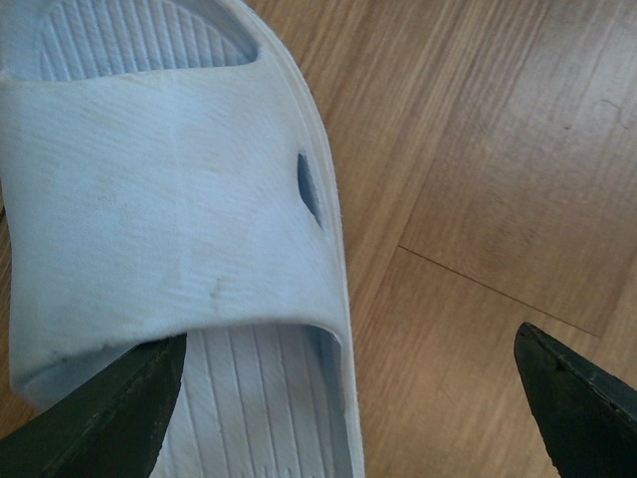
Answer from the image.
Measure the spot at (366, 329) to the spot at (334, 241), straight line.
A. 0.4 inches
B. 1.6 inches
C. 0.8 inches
B.
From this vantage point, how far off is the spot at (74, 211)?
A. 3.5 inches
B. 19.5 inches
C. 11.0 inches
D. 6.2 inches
A.
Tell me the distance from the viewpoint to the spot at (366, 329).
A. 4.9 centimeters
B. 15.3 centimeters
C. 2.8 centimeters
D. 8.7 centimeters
B.
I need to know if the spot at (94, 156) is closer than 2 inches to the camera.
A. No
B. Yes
A.
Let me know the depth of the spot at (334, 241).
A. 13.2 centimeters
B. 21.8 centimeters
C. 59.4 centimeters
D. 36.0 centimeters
A.
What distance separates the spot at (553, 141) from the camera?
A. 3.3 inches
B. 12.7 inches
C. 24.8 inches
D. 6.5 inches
D.
